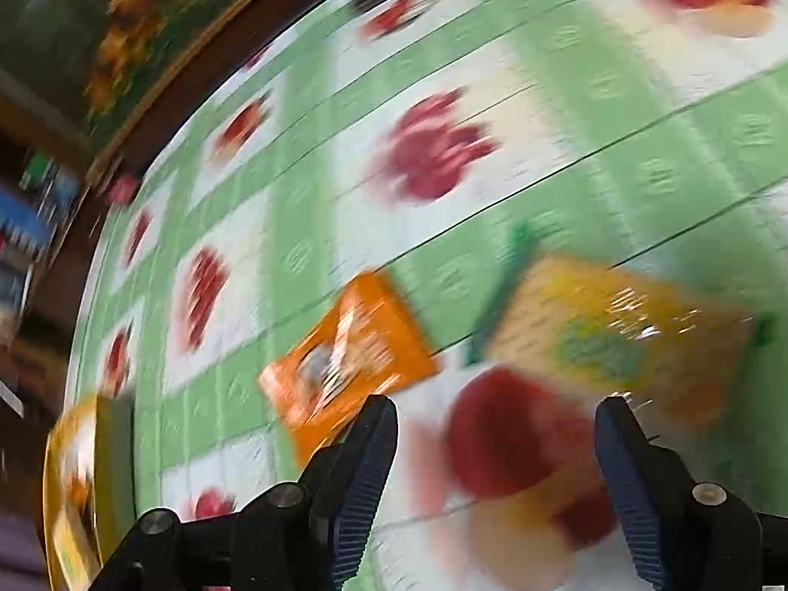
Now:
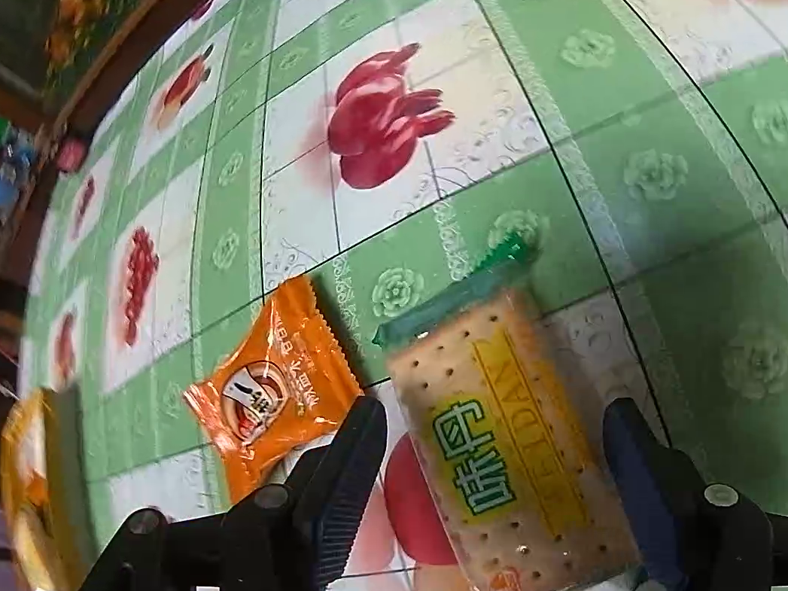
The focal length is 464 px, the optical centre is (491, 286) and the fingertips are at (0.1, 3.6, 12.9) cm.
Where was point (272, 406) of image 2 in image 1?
[342, 378]
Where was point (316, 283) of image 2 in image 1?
[385, 277]
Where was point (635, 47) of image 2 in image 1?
[642, 80]
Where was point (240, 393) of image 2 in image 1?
[312, 371]
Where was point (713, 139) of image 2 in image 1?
[703, 145]
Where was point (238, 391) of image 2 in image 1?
[311, 369]
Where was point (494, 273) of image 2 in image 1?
[535, 253]
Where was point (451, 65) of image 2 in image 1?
[495, 103]
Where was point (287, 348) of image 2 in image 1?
[360, 325]
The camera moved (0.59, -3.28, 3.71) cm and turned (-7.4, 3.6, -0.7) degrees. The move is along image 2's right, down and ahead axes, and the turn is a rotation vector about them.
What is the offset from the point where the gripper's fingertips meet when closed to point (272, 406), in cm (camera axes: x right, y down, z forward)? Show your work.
In image 1: (342, 378)
Lens distortion: too large to triangulate
Estimated depth ≈ 15.8 cm
Right of the camera ≈ -8.3 cm
Down from the camera ≈ 4.6 cm
From the fingertips = (right, down, depth) − fingertips = (-8.3, 4.6, 15.8) − (0.1, 3.6, 12.9) = (-8.4, 1.0, 2.9) cm
Would the fingertips close on that exact spot? no
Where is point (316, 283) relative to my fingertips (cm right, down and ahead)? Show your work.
In image 1: (385, 277)
Lens distortion: small
With the camera's turn undone = (385, 277) rotated by (7.4, -3.6, 0.7) degrees = (353, 214)
Parallax in y = 214 − 283 = -69 px
Pixels from centre = 214 − 286 = -72 px
Depth = (focal length × move down − pixels from centre × move ahead) / parallax = (464 × (-3.28) − (-72) × 3.71) / (-69) = (-1521.92 − (-267.12)) / (-69) = -1254.8 / (-69) = 18.2 cm
Right of the camera ≈ -7.2 cm
Down from the camera ≈ -0.1 cm
From the fingertips = (right, down, depth) − fingertips = (-7.2, -0.1, 18.2) − (0.1, 3.6, 12.9) = (-7.3, -3.7, 5.3) cm
Would the fingertips close on that exact spot? no
